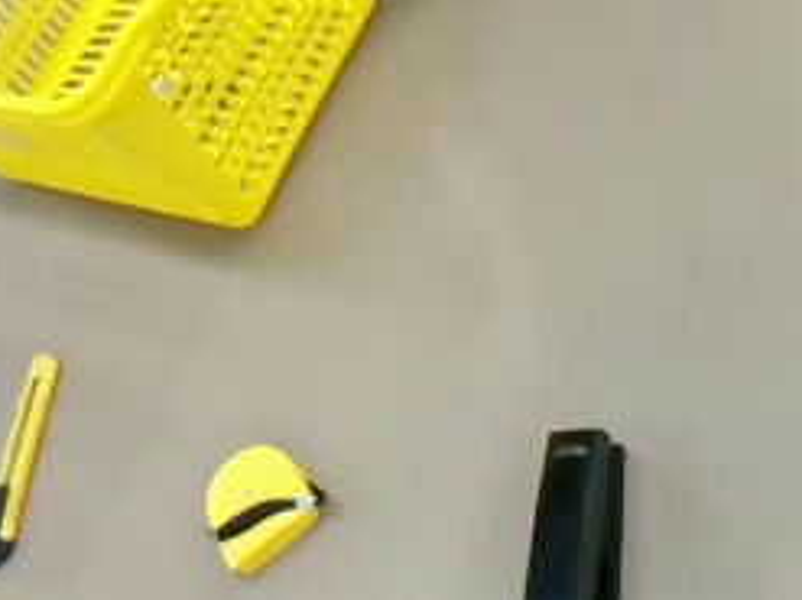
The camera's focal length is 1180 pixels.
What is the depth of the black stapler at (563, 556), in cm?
54.3
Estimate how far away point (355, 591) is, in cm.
60.1
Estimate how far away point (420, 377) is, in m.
0.639
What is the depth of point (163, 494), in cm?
66.6
